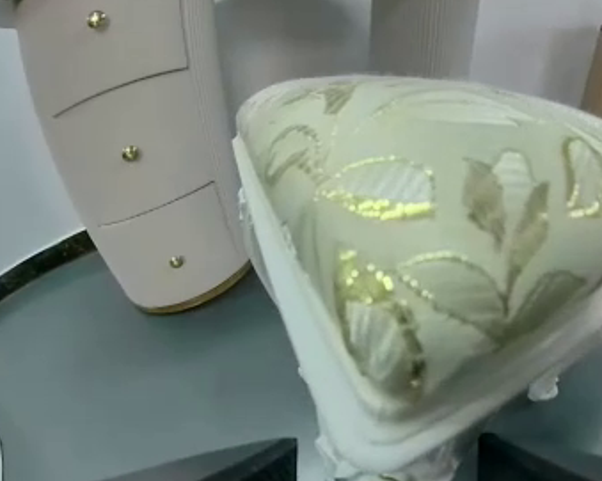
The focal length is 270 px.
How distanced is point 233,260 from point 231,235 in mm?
62

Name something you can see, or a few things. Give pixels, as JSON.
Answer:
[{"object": "stool", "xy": [473, 251]}]

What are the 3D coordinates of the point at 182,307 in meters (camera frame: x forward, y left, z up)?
(0.647, 0.292, -0.149)

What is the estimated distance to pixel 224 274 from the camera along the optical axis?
66.4 centimetres

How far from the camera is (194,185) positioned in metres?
0.556

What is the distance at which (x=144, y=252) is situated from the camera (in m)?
0.556

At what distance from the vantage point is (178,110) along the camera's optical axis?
48.8cm

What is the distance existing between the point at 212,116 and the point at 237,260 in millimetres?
318

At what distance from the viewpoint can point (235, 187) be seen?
0.633m

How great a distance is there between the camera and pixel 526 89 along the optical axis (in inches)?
38.34

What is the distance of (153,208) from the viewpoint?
0.523 m

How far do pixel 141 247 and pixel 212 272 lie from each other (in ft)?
0.533

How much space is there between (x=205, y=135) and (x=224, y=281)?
12.80 inches

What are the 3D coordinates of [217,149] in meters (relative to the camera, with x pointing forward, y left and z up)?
(0.578, 0.172, 0.186)

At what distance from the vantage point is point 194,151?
1.757 ft
